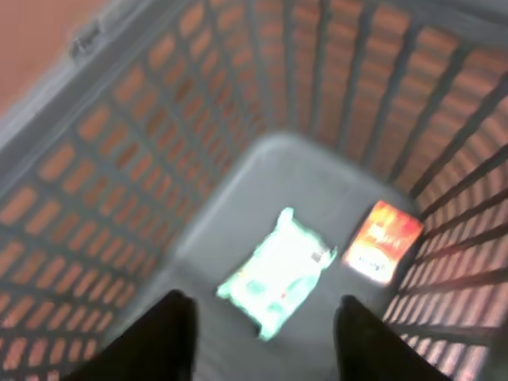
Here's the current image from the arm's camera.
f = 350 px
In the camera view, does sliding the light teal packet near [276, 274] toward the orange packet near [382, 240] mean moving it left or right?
right
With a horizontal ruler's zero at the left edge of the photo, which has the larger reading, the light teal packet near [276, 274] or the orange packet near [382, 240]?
the orange packet
